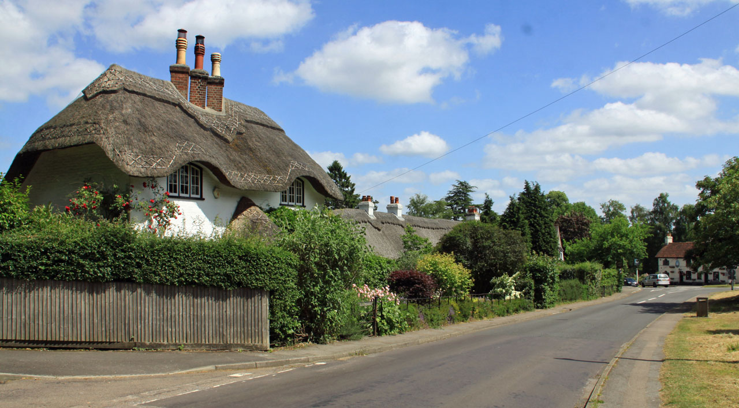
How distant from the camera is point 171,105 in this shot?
1859 centimetres

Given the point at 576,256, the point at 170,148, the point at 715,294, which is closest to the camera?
the point at 170,148

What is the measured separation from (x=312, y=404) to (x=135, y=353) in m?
5.51

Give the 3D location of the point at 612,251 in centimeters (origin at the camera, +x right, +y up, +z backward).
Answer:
(2436, -481, -5159)

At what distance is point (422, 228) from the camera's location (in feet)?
119

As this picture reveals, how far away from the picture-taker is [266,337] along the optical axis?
477 inches

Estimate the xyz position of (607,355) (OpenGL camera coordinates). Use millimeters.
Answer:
(6114, -3907, -13234)

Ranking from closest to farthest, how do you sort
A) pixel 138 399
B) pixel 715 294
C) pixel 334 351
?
1. pixel 138 399
2. pixel 334 351
3. pixel 715 294

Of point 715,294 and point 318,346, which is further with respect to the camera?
point 715,294

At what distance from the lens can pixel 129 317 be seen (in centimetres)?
1141

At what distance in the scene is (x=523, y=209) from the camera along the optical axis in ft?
152

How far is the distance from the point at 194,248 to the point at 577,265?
3250 centimetres

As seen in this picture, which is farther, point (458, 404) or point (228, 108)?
point (228, 108)

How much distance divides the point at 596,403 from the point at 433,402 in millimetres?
2664

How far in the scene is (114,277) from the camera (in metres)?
11.4

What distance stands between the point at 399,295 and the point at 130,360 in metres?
9.42

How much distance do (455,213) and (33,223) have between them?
2732 inches

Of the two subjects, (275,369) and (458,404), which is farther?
(275,369)

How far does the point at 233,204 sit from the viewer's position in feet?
61.9

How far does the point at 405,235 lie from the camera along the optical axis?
32.5m

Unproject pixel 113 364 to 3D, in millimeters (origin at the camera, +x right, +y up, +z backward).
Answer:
(-4905, -3075, -9852)

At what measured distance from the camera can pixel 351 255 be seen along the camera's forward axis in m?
13.8

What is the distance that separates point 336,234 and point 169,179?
6.70 metres
